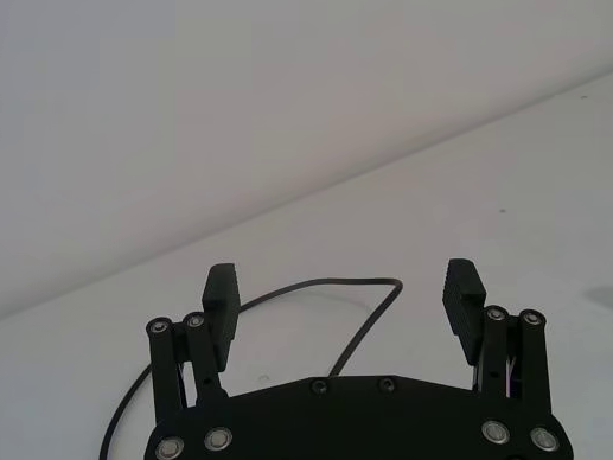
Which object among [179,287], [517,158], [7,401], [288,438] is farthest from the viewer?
[517,158]

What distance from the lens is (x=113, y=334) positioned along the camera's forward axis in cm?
43.1

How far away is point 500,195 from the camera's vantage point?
1.499ft

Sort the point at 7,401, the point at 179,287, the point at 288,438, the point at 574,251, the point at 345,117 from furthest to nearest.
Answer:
the point at 345,117 → the point at 179,287 → the point at 7,401 → the point at 574,251 → the point at 288,438

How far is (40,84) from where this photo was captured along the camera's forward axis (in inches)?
16.63

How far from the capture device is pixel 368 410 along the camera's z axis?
0.339ft

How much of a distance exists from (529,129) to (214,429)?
0.574 m

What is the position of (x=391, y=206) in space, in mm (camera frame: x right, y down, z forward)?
(90, -24, 493)

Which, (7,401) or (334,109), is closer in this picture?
(7,401)

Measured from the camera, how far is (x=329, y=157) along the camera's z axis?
57.0cm

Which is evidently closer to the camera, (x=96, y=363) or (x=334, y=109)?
(x=96, y=363)

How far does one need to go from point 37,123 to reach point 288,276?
0.266 meters

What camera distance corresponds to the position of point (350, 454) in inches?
3.70

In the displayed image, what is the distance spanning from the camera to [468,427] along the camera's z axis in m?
0.099

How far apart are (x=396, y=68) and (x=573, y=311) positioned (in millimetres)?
348

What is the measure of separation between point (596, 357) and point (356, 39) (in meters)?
0.388

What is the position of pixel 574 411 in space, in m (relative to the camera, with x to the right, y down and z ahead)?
(0.149, 0.101, 0.247)

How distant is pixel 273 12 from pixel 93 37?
0.165 metres

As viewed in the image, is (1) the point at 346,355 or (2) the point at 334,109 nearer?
(1) the point at 346,355

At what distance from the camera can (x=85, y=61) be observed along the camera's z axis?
0.426 metres

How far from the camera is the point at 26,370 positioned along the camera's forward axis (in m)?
0.419

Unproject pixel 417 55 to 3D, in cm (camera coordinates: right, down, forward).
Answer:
(13.0, -20.3, 54.6)

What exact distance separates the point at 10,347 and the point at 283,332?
0.285 meters
